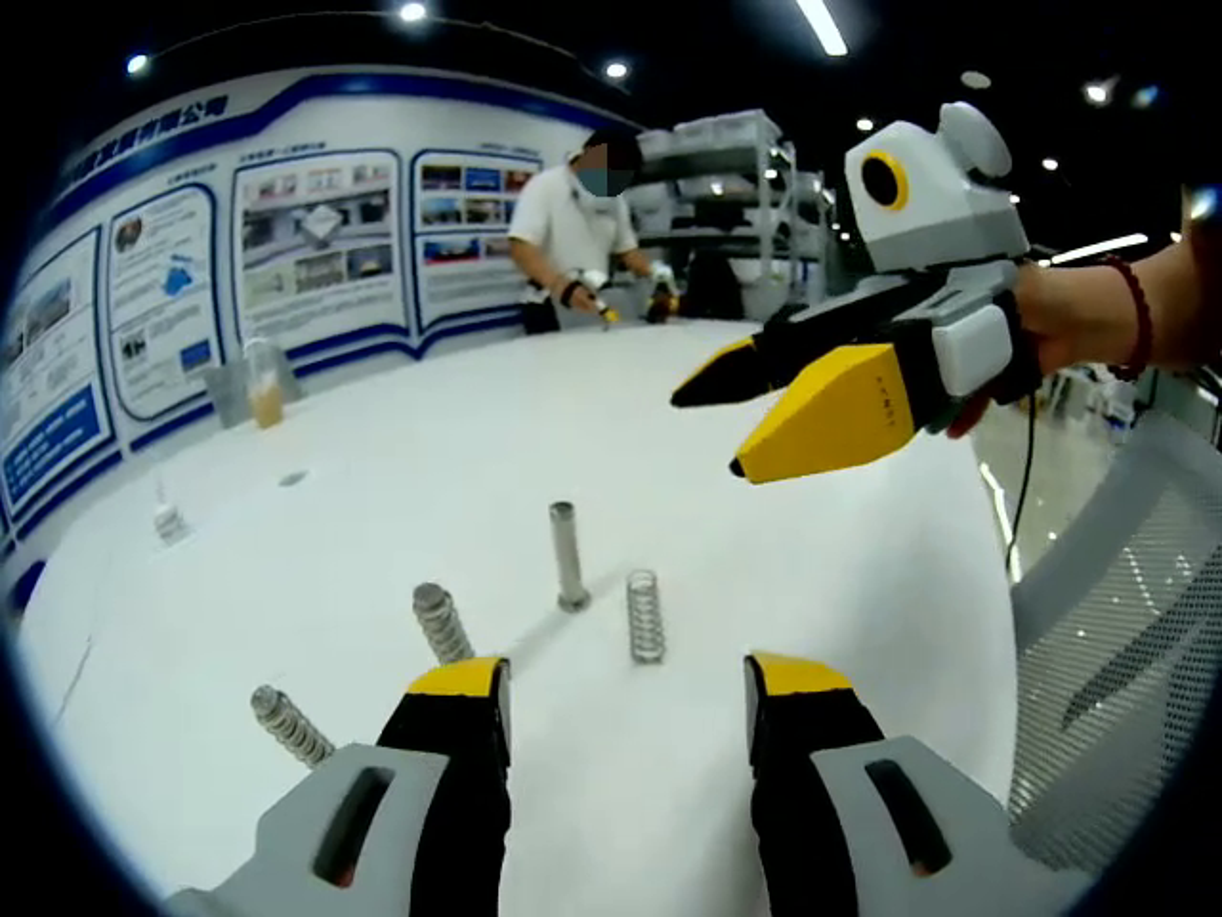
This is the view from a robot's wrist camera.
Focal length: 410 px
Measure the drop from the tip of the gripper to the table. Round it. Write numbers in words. Five centimetres.
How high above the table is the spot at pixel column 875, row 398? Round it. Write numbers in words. Thirteen centimetres.
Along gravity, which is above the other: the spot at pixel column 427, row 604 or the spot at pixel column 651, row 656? The spot at pixel column 427, row 604.
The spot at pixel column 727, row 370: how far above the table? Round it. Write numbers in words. Eleven centimetres.
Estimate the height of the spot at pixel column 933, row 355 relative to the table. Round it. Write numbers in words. Fourteen centimetres.
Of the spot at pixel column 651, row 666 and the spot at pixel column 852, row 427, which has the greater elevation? The spot at pixel column 852, row 427.
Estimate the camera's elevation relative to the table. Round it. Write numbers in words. Fifteen centimetres.
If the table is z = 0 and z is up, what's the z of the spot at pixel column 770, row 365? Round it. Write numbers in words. Twelve centimetres.
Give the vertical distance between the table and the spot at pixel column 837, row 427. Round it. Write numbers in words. Twelve centimetres.
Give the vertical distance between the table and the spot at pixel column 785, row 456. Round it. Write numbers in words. Eleven centimetres.
